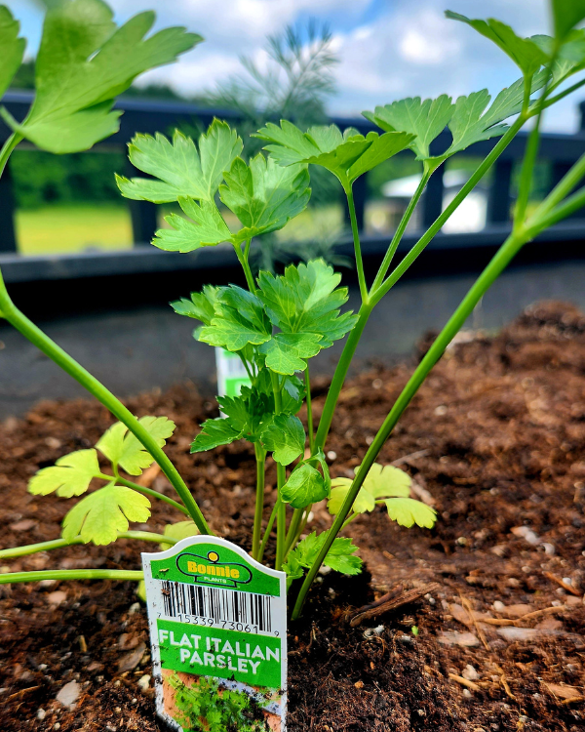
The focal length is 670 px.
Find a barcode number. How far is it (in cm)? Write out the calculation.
Position in the image: (217, 606)
Endpoints: (163, 595), (271, 616)
Span in pixels = sqrt((271 - 163)^2 + (616 - 595)^2) = 110 px
True span: about 4.2 cm
Distance = focal length * true span / span in pixels = 670 * 4.2 / 110 = 25.6 cm
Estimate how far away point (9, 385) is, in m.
0.568
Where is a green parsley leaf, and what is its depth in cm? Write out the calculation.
Position in the image: (331, 147)
Endpoints: (253, 136), (406, 147)
Span in pixels = sqrt((406 - 253)^2 + (147 - 136)^2) = 153 px
True span: about 5.3 cm
Distance = focal length * true span / span in pixels = 670 * 5.3 / 153 = 23.2 cm
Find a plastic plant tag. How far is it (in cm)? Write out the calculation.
Position in the image: (230, 373)
Endpoints: (224, 348), (235, 395)
Span in pixels = sqrt((235 - 224)^2 + (395 - 348)^2) = 48 px
True span: about 3.3 cm
Distance = focal length * true span / span in pixels = 670 * 3.3 / 48 = 46.1 cm
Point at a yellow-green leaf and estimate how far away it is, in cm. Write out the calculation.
Position in the image: (105, 514)
Endpoints: (62, 531), (147, 499)
Span in pixels = sqrt((147 - 62)^2 + (531 - 499)^2) = 91 px
True span: about 3.6 cm
Distance = focal length * true span / span in pixels = 670 * 3.6 / 91 = 26.5 cm
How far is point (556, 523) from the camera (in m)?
0.404
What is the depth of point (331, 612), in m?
0.307
